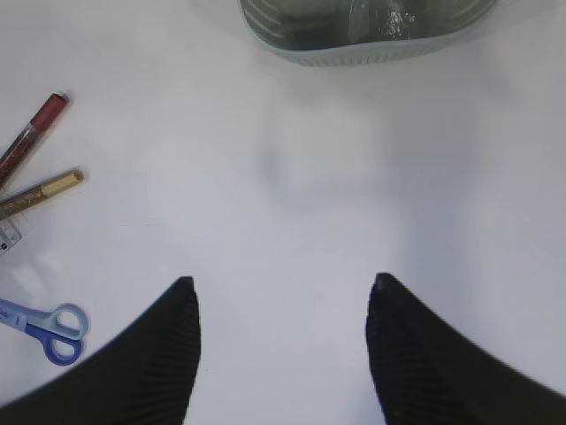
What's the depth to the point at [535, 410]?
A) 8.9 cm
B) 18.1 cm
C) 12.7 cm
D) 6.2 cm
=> D) 6.2 cm
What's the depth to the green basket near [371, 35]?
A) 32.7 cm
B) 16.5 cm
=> A) 32.7 cm
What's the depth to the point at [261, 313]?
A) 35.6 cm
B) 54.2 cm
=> A) 35.6 cm
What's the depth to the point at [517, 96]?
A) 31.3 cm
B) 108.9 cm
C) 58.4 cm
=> A) 31.3 cm
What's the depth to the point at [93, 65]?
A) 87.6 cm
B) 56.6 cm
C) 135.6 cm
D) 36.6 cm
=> D) 36.6 cm
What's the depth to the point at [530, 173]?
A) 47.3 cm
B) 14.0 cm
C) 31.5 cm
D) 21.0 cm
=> C) 31.5 cm
